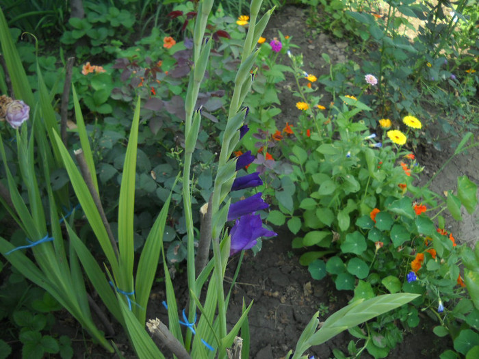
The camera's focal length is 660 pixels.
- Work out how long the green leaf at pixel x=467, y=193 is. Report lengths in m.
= 0.11
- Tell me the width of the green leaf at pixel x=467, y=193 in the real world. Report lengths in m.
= 0.06
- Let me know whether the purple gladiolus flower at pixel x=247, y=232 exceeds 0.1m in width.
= no
